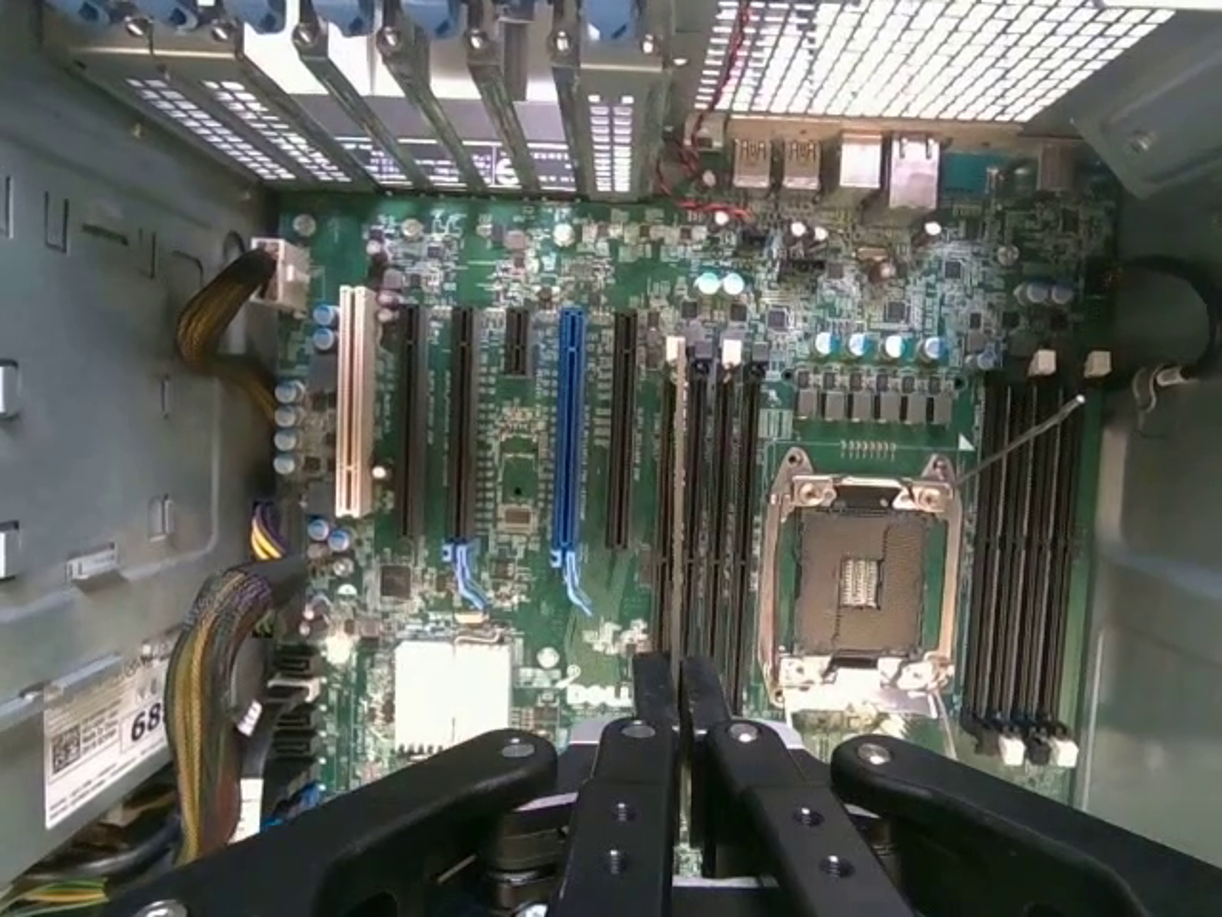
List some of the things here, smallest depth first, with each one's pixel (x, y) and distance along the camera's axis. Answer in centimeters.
- black yellow cable bundle: [205, 740]; 21.8 cm
- black yellow cable bundle: [201, 325]; 22.1 cm
- black yellow cable bundle: [266, 541]; 25.8 cm
- green motherboard: [539, 447]; 29.1 cm

